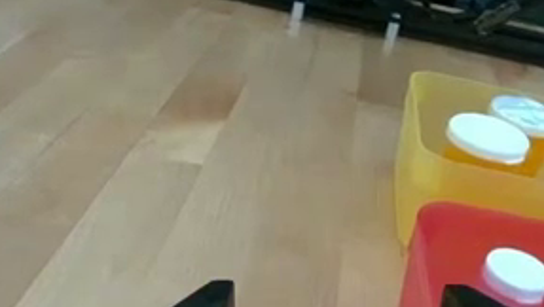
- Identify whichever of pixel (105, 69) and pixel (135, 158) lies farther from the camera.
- pixel (105, 69)
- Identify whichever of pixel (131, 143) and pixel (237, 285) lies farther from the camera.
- pixel (131, 143)
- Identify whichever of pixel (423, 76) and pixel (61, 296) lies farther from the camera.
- pixel (423, 76)
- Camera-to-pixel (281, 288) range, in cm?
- 30.8 cm
